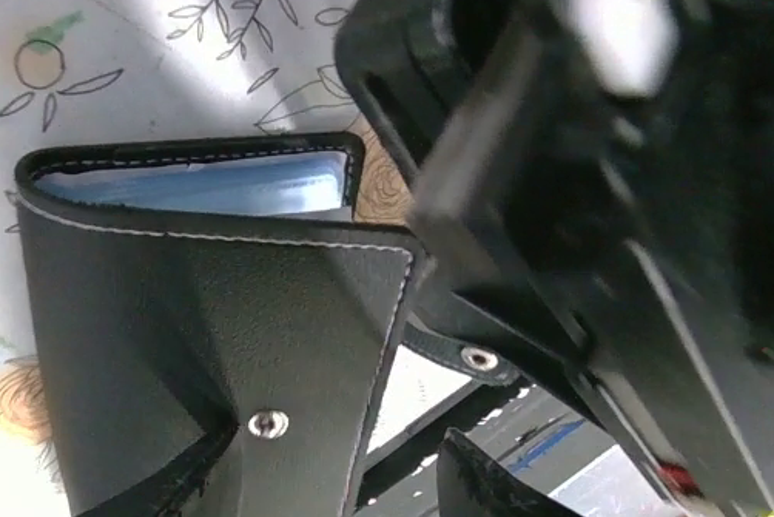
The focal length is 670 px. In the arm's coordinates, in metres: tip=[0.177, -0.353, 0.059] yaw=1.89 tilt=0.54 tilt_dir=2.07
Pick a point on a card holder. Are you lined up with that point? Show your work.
Card holder: at (221, 307)
Where the gripper would land: (316, 410)
Gap right in the picture ~ -0.016 m
Gap up in the picture ~ 0.032 m
Picture right, in the arm's axes = (cos(yaw), sin(yaw)) = (cos(1.89), sin(1.89)) = (-0.314, 0.949)
Picture up, in the arm's axes = (-sin(yaw), cos(yaw)) = (-0.949, -0.314)
Move = gap right * picture right + gap up * picture up = -0.016 * (-0.314, 0.949) + 0.032 * (-0.949, -0.314) = (-0.025, -0.025) m
Target = tip + move = (0.177, -0.353) + (-0.025, -0.025) = (0.152, -0.378) m
Distance to move = sqrt((-0.025)**2 + (-0.025)**2) = 0.035 m
Lined up (within 0.02 m)? 0.035 >= 0.02, so no
